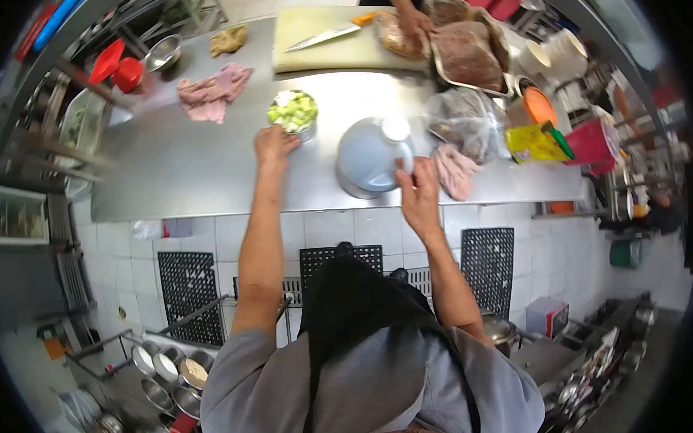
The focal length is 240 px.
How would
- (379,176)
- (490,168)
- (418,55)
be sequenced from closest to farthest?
1. (379,176)
2. (418,55)
3. (490,168)

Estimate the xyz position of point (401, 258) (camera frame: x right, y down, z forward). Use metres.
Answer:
(0.338, 0.256, 1.421)

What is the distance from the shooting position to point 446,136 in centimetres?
55.8

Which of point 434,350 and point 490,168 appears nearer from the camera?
point 434,350

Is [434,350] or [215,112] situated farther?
[215,112]

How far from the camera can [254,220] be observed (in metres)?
0.42

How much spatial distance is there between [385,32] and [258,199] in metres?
0.58

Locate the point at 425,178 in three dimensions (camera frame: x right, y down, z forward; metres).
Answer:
(0.130, -0.061, 0.372)

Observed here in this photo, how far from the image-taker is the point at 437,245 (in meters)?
0.39

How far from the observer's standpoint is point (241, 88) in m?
0.57

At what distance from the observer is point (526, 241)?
142.3 cm

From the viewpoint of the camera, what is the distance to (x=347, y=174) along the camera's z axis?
437 millimetres

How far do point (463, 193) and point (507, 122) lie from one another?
0.911ft

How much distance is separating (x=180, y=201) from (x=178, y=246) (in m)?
0.62

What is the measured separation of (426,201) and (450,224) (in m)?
1.17

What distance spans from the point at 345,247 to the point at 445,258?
0.94 m

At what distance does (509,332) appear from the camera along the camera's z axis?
0.72m

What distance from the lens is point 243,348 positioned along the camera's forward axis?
0.25 metres

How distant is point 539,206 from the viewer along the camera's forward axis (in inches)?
57.82

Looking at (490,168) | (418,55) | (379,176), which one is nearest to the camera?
(379,176)

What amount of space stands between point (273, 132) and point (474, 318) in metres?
0.56

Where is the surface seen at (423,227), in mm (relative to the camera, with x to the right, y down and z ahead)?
(130, 19, 389)
